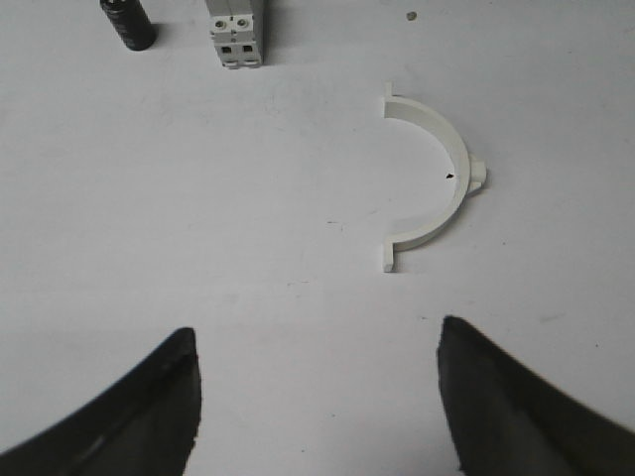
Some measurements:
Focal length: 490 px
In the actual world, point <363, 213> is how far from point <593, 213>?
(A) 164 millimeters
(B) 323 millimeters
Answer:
A
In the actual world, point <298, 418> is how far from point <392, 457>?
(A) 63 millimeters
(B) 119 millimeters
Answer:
A
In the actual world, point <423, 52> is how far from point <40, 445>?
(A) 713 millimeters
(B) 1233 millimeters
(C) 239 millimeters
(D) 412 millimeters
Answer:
D
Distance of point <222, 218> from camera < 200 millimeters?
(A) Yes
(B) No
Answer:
B
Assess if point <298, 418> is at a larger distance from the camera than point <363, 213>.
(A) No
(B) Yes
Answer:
A
